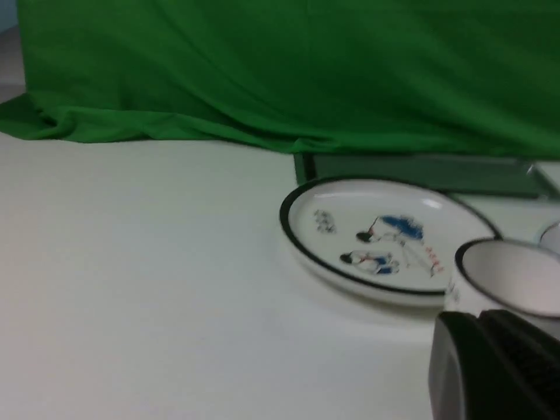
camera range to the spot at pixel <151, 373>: 12 inches
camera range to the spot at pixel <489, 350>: 4 inches
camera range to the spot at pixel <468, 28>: 24 inches
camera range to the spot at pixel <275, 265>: 17 inches
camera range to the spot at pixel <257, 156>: 24 inches
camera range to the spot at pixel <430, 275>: 17 inches
